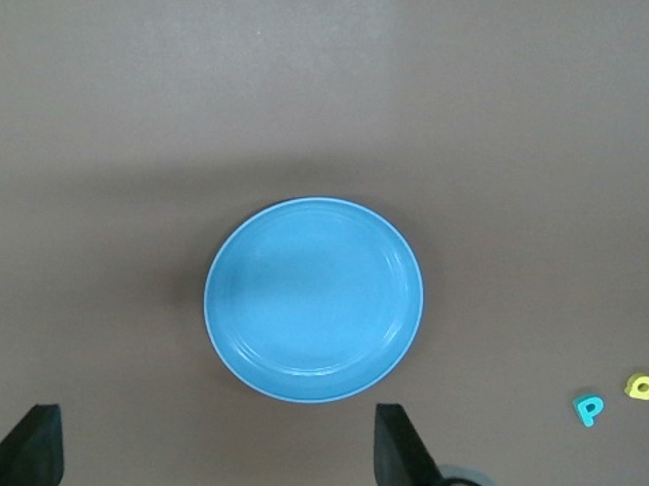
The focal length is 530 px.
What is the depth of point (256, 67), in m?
0.45
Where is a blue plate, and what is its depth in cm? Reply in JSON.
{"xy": [314, 292], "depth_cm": 49.4}
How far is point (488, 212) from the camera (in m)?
0.49
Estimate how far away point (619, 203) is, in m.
0.49
